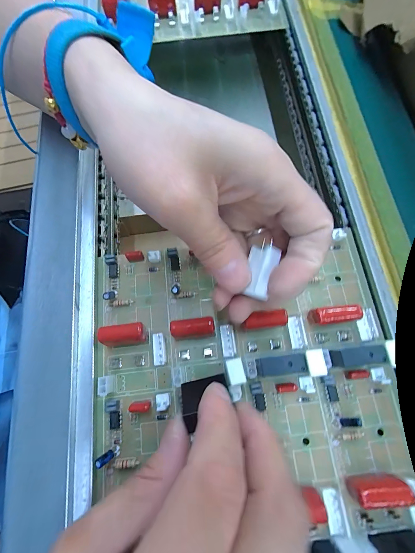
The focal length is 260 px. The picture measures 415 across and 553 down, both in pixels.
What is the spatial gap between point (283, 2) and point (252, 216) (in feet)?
0.943

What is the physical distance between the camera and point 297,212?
112 mm

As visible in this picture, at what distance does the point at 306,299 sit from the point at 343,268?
1.47 inches

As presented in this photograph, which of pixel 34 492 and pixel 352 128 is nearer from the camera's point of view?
pixel 34 492

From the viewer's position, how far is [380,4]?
0.209 meters

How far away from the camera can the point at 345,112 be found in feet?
0.701

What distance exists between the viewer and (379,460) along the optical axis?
154 mm

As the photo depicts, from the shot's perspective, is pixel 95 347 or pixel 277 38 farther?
pixel 277 38

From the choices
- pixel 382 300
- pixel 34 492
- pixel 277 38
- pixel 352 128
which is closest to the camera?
pixel 34 492

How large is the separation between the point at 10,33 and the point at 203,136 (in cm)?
14.1

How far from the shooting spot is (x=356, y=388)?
165 mm

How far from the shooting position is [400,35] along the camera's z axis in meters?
0.197

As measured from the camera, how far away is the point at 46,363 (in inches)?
6.45

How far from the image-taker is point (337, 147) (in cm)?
21.4

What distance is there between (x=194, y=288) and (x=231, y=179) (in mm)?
96

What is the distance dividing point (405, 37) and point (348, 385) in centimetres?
25.3

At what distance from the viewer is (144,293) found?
187 millimetres

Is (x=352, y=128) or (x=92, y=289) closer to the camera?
(x=92, y=289)

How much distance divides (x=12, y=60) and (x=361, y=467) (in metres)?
0.312

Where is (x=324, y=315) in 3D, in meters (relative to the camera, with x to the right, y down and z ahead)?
(0.072, 0.024, 0.163)

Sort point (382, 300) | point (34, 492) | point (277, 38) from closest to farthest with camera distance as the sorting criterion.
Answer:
point (34, 492) < point (382, 300) < point (277, 38)

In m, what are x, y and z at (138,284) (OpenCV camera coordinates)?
(-0.049, 0.006, 0.189)

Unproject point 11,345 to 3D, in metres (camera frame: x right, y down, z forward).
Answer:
(-0.158, 0.056, 0.213)
